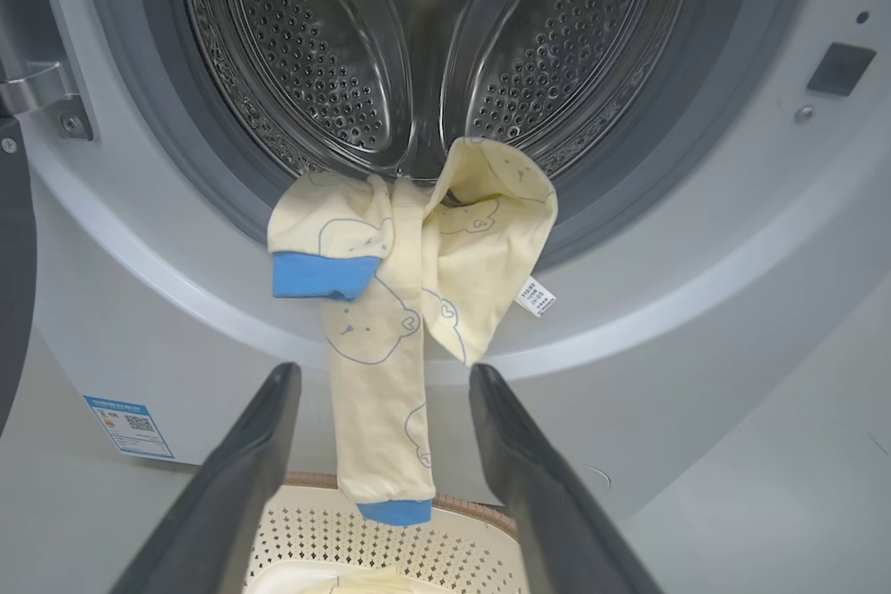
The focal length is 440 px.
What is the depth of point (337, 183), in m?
0.311
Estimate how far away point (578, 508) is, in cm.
7.2
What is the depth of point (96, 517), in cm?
46.7
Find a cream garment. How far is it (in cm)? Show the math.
Pixel: (447, 276)
Edges: (275, 263), (484, 351)
Size in pixels = sqrt((484 - 275)**2 + (351 - 263)**2) = 227 px
Actual size ~ 14.6 cm
Distance = focal length * actual size / size in pixels = 440 * 14.6 / 227 = 28.3 cm
